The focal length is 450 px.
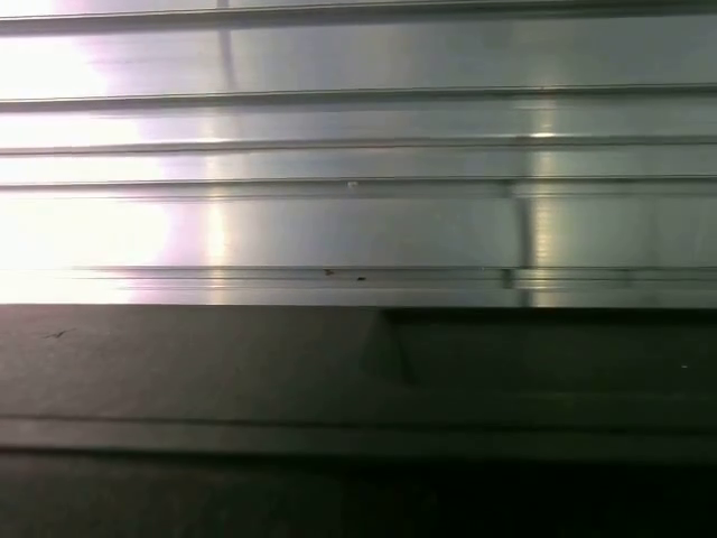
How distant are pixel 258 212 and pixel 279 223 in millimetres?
12

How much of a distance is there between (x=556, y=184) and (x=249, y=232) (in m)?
0.15

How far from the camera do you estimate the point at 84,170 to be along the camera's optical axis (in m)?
0.22

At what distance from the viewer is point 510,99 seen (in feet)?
0.67

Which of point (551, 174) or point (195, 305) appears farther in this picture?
point (195, 305)

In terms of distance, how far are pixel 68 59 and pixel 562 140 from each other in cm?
23.8

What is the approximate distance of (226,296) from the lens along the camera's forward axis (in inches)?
8.81

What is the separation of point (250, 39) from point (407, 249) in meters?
0.12

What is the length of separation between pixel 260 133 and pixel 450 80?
0.09 m

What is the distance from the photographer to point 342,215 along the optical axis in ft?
0.70

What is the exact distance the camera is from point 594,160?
0.20 metres

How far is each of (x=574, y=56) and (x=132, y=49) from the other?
0.21 m

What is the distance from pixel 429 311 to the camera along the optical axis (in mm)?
223

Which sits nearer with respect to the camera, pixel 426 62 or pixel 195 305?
pixel 426 62

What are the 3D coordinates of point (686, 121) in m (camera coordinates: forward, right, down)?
(0.199, 0.148, -0.068)

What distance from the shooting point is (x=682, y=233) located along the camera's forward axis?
0.21 m

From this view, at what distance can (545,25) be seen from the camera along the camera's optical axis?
199 mm

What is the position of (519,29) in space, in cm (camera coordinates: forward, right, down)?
(20.0, 7.2, -11.0)

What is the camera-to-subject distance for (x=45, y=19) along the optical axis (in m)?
0.21

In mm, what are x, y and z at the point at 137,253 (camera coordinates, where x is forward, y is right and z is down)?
(221, -111, -10)
